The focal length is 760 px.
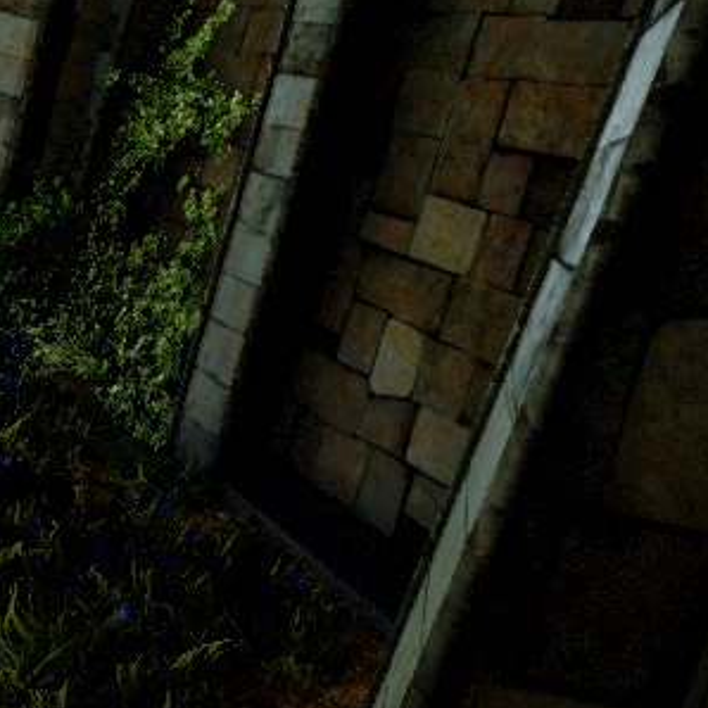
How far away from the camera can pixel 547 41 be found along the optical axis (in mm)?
4457

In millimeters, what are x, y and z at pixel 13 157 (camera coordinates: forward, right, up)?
(7812, -3163, 1914)

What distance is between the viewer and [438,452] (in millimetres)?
4803

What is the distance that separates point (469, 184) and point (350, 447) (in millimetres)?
1993

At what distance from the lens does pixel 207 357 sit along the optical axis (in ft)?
19.8

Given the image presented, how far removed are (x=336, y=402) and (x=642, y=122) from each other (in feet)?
13.5

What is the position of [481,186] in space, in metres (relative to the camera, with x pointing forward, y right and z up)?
(4.76, 0.83, 1.09)

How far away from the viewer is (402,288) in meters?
5.21

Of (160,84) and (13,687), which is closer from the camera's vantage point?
(13,687)

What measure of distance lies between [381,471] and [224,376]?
4.72 ft

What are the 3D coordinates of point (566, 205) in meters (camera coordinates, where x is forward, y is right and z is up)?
(2.50, 0.73, 0.51)

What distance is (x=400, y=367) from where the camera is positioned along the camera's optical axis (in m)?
5.14

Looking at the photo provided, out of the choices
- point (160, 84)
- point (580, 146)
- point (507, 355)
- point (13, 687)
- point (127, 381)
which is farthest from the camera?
point (160, 84)

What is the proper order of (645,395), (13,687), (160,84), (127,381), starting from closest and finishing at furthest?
(645,395) → (13,687) → (127,381) → (160,84)

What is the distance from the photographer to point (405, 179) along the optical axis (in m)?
5.31

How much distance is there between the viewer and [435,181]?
5.07 metres

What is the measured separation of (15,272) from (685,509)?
746 centimetres

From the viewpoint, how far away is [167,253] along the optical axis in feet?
25.5

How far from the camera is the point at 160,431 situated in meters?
6.45

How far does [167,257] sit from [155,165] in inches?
36.1

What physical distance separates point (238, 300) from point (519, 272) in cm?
226

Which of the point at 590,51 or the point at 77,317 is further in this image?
the point at 77,317
